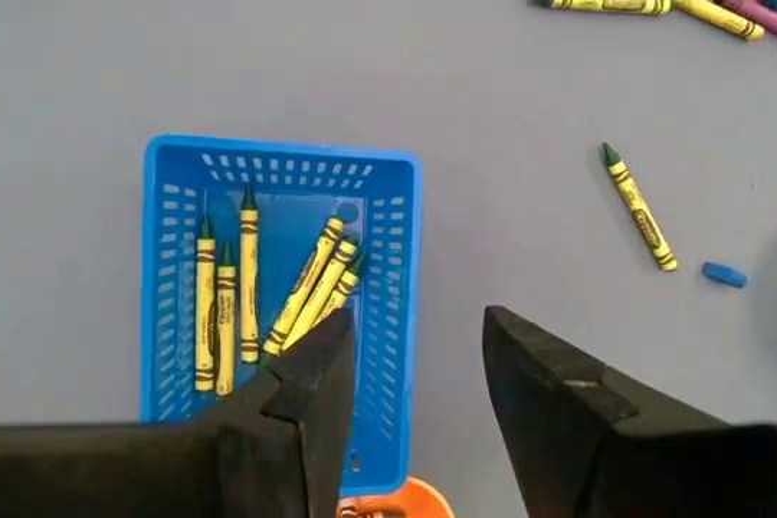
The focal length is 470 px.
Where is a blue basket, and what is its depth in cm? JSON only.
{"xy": [314, 182], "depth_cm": 23.1}
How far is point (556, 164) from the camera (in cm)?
27.7
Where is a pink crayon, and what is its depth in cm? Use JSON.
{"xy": [774, 22], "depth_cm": 29.3}
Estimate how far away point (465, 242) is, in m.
0.269
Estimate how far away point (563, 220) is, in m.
0.280
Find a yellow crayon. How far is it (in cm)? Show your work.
Location: (615, 164)
Edges: (604, 145), (671, 269)
Size in pixels = sqrt((671 - 604)^2 + (269 - 145)^2) = 141 px
True size: about 8.9 cm
Distance from the camera = focal length * true size / size in pixels = 470 * 8.9 / 141 = 29.7 cm
